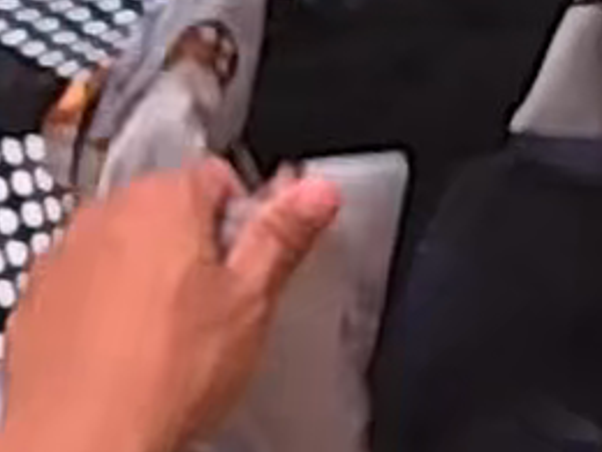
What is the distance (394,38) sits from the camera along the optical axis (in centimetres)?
89.9

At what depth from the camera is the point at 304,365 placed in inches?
26.83

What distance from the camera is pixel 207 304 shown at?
579mm

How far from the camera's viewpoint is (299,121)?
880 millimetres

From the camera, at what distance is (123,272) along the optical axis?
0.589 m

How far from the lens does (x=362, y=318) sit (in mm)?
701

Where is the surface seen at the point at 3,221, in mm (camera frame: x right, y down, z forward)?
(-133, -2, 842)

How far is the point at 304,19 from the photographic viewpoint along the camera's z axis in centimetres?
87.6

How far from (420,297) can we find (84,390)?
20.0cm

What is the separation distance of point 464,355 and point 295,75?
18.9cm

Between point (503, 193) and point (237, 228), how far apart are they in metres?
0.144

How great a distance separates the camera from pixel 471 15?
2.991ft

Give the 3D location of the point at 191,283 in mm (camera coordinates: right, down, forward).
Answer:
(-34, 18, 579)

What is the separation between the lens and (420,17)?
90.2 cm

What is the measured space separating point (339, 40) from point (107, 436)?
1.238ft

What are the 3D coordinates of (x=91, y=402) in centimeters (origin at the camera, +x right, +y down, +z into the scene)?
(-6.2, 5.3, 55.8)

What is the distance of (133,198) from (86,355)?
6.3 cm
